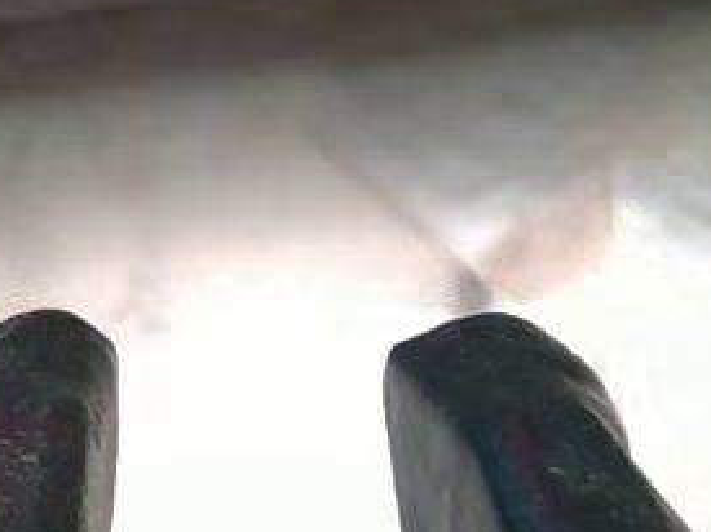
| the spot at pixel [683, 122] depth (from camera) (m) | 0.809 |
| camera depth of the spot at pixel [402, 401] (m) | 0.101 |
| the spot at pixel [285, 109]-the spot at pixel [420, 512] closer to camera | spot at pixel [420, 512] |
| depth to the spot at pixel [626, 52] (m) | 0.834 |
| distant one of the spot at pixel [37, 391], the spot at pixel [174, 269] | spot at pixel [174, 269] |
